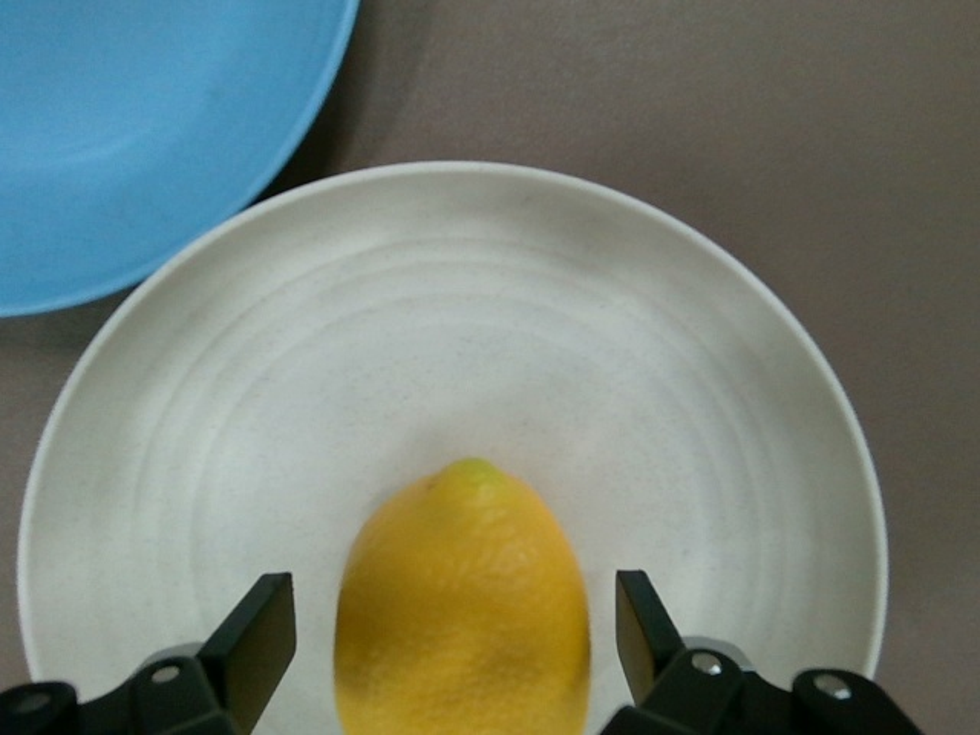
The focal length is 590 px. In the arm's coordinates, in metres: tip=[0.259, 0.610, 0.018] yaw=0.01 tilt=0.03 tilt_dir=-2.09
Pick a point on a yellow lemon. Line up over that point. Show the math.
Yellow lemon: at (464, 607)
Where the gripper would land: (454, 585)
Offset right in the picture: about 0.004 m
Offset up in the picture: about 0.014 m, after correcting for the viewing angle (in raw pixels, the point is below the landing spot)
Picture right, in the arm's axes = (cos(yaw), sin(yaw)) = (cos(0.01), sin(0.01)) = (1.000, 0.010)
Picture up, in the arm's axes = (-sin(yaw), cos(yaw)) = (-0.010, 1.000)
Move = offset right * picture right + offset up * picture up = 0.004 * (1.000, 0.010) + 0.014 * (-0.010, 1.000) = (0.004, 0.014) m
Target = tip + move = (0.259, 0.610) + (0.004, 0.014) = (0.263, 0.624) m
Distance to move = sqrt(0.004^2 + 0.014^2) = 0.015 m
Lined up already (within 0.02 m)? 0.015 < 0.02, so yes
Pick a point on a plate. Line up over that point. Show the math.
Plate: at (613, 336)
Where the gripper would land: (454, 585)
Offset right in the picture: about 0.044 m
Offset up in the picture: about 0.068 m
Picture right, in the arm's axes = (cos(yaw), sin(yaw)) = (cos(0.01), sin(0.01)) = (1.000, 0.010)
Picture up, in the arm's axes = (-sin(yaw), cos(yaw)) = (-0.010, 1.000)
Move = offset right * picture right + offset up * picture up = 0.044 * (1.000, 0.010) + 0.068 * (-0.010, 1.000) = (0.043, 0.068) m
Target = tip + move = (0.259, 0.610) + (0.043, 0.068) = (0.302, 0.678) m
Distance to move = sqrt(0.043^2 + 0.068^2) = 0.080 m
Lined up already (within 0.02 m)? 0.080 >= 0.02, so no
